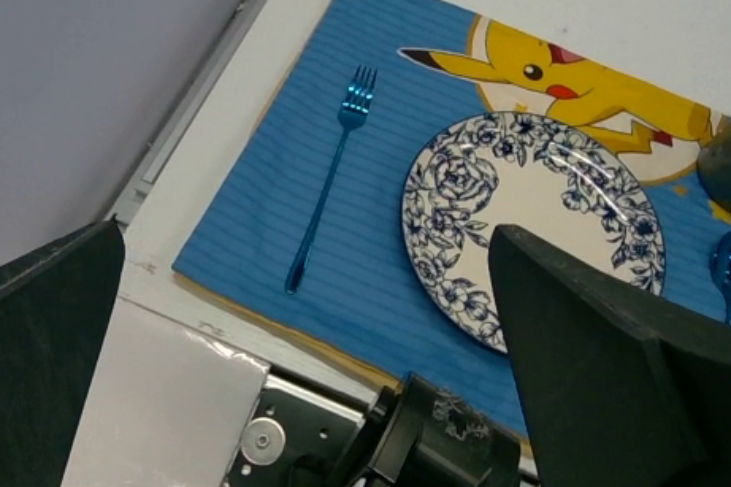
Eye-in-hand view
### is the blue placemat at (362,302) left of the jaws
No.

### If the hand keeps moving straight where it points, how far until the fingertips are level with the fork?
12.0 inches.

### Quick check: fingertips to the blue placemat, along the approach axis, how far?
5.2 inches.

### Does the fork appear on the left or right relative to the tool tip?
Right.

